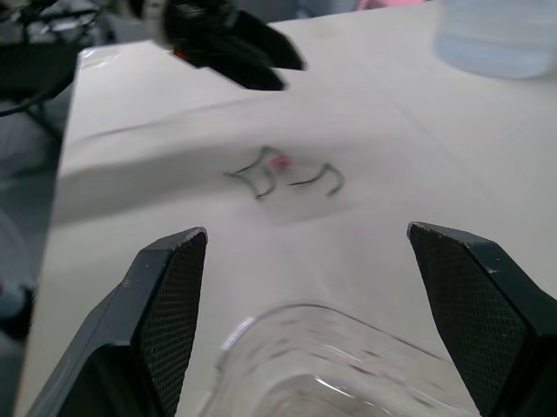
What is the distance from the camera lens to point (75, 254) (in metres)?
0.284

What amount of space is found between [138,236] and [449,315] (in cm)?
26.7

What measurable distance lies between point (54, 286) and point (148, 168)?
0.142 m

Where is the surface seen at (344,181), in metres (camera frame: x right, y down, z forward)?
(0.063, -0.027, 0.327)

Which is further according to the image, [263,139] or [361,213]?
[263,139]

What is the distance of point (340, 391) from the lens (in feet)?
0.681

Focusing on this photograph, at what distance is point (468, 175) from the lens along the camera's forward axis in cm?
32.2

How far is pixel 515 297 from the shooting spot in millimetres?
61

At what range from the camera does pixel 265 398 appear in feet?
0.677

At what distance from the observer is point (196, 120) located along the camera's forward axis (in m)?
0.407

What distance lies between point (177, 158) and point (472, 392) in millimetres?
339

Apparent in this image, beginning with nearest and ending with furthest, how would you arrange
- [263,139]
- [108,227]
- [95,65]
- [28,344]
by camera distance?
[28,344] → [108,227] → [263,139] → [95,65]

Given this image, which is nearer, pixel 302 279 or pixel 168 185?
pixel 302 279

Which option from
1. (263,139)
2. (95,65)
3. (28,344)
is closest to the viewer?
(28,344)

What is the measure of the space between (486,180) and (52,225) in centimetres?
40.4

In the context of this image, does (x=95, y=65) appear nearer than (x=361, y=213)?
No

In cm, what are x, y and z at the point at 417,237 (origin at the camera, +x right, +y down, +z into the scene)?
(4.2, 0.8, 10.2)

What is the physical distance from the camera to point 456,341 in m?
0.078

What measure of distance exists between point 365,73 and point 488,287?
1.495 ft

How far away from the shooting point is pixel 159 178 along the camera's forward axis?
0.342 m

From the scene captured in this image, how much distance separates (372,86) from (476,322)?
0.423 meters

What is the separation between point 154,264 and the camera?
70 mm

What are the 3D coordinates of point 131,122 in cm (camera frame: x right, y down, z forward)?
(-17.8, -10.5, 41.2)
